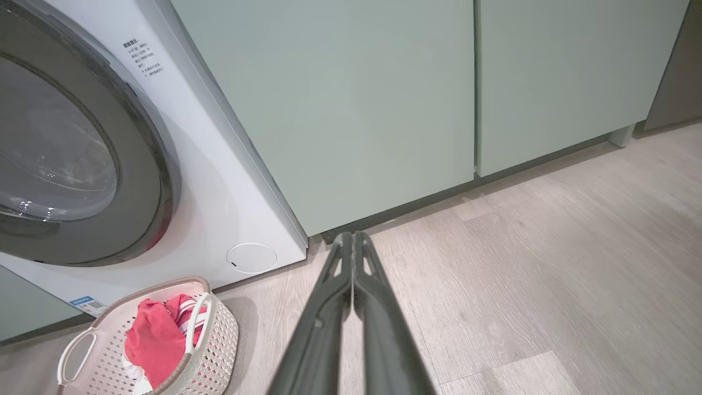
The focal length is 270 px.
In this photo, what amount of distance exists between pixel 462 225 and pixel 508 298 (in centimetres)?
21.2

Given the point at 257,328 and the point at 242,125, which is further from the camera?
the point at 257,328

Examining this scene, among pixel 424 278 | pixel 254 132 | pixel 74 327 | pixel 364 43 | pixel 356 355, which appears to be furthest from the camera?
pixel 74 327

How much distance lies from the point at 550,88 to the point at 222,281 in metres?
0.863

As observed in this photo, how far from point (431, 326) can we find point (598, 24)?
630mm

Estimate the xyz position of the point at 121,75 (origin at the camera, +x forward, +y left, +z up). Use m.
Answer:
(0.356, 0.321, 0.201)

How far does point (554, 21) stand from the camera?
438 mm

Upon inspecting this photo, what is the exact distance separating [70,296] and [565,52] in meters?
1.230

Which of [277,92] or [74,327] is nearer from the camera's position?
[277,92]

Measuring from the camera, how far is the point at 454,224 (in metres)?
0.677

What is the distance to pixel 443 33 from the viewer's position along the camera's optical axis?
427 mm

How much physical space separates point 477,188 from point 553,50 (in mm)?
349

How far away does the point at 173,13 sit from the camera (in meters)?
0.354

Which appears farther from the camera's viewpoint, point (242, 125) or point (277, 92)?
point (242, 125)

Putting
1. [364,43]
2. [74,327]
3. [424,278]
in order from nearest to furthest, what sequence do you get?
[364,43] < [424,278] < [74,327]

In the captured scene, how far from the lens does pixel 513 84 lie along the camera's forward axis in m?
0.502

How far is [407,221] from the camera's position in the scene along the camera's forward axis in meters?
0.729

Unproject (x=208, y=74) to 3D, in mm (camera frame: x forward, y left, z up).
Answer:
(417, 229, 231)

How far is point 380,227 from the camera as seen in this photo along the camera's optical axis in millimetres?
745

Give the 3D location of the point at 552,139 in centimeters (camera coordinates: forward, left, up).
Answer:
(59.9, -45.5, 18.4)

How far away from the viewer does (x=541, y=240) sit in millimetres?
571

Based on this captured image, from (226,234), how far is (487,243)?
588 millimetres

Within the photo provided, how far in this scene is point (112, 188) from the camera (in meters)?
0.489
